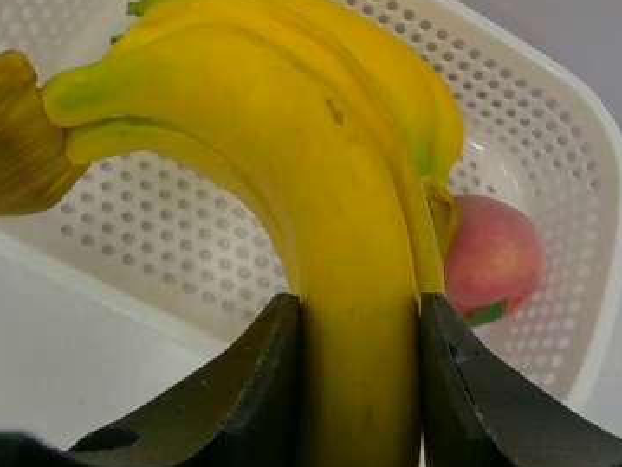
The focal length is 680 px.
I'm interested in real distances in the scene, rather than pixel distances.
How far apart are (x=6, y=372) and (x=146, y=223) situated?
0.102 metres

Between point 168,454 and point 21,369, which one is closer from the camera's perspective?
point 168,454

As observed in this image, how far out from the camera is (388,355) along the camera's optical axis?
0.415 feet

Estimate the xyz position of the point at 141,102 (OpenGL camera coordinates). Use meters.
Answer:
(-0.040, 0.031, -0.164)

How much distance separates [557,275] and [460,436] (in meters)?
0.350

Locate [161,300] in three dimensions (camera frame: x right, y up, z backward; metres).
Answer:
(-0.080, -0.036, -0.380)

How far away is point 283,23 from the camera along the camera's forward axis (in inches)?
6.38

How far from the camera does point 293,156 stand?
0.453 ft

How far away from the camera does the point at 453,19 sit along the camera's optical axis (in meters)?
0.392

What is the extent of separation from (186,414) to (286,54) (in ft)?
0.285

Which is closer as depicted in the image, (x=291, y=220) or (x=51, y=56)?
(x=291, y=220)

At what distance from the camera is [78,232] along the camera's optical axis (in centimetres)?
38.0

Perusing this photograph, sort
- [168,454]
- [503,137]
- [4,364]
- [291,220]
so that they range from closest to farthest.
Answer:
[168,454], [291,220], [4,364], [503,137]

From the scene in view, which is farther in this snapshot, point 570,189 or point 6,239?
point 570,189

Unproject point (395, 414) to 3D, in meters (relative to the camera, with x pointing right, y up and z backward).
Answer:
(0.016, -0.033, -0.124)

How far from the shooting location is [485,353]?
0.347 feet

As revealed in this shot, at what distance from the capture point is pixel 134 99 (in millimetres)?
165

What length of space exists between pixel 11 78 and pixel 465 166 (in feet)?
1.072

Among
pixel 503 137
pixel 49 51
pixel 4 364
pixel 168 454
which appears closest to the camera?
pixel 168 454

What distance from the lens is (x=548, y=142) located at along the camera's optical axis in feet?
1.408

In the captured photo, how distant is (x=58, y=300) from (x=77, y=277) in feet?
0.278

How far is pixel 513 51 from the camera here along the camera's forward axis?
392 millimetres

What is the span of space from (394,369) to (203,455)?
6.4 centimetres
